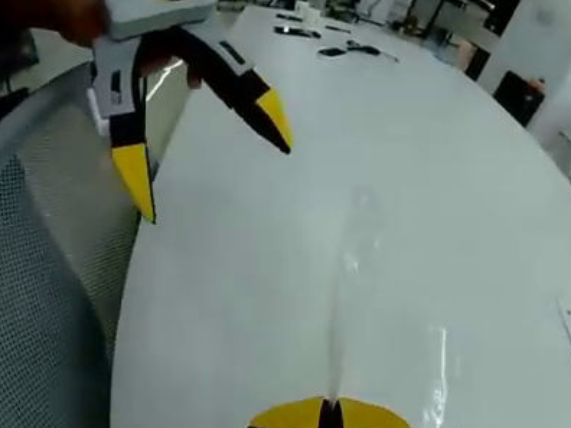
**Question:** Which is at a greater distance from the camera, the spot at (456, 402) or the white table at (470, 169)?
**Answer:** The white table at (470, 169), it's more distant.

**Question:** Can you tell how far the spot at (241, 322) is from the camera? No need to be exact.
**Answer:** Somewhere near 24 cm.

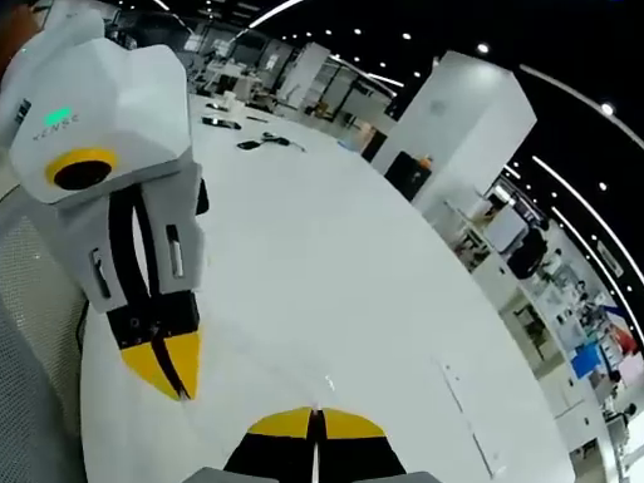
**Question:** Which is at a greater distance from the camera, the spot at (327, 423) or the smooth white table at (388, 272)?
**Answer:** The smooth white table at (388, 272), it's more distant.

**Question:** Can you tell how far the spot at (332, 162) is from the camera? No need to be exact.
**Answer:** Somewhere near 120 cm.

